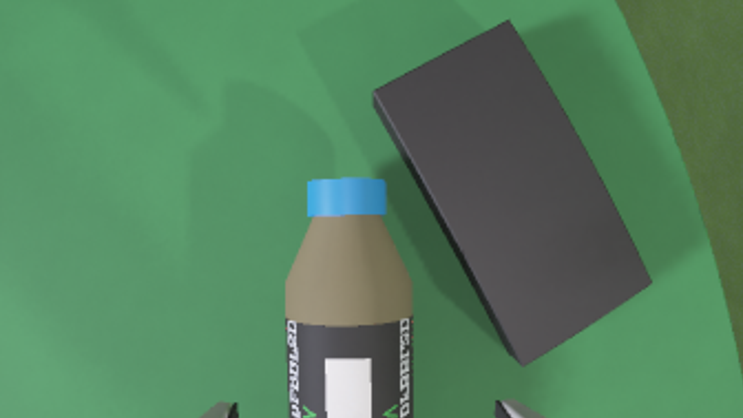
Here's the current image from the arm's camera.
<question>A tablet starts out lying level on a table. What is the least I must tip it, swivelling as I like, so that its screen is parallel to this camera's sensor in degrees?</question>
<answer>2</answer>
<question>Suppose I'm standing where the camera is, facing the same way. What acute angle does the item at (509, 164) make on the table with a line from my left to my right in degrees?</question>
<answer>61</answer>
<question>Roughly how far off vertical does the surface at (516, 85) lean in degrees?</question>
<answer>90</answer>
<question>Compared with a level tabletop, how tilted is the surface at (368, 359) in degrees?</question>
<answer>18</answer>
